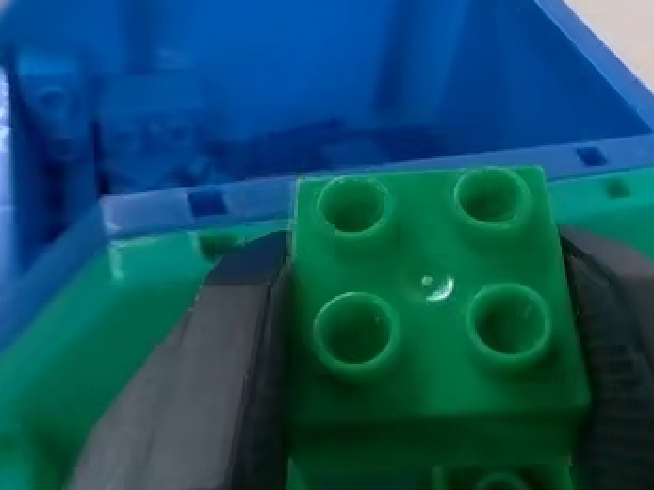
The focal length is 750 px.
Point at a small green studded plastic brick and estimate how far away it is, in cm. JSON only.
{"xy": [436, 355], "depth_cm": 7.9}
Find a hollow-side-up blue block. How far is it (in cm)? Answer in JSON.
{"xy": [155, 81], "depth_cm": 22.9}
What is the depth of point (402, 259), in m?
0.086
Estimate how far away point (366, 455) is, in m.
0.081
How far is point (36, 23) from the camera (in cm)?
20.5
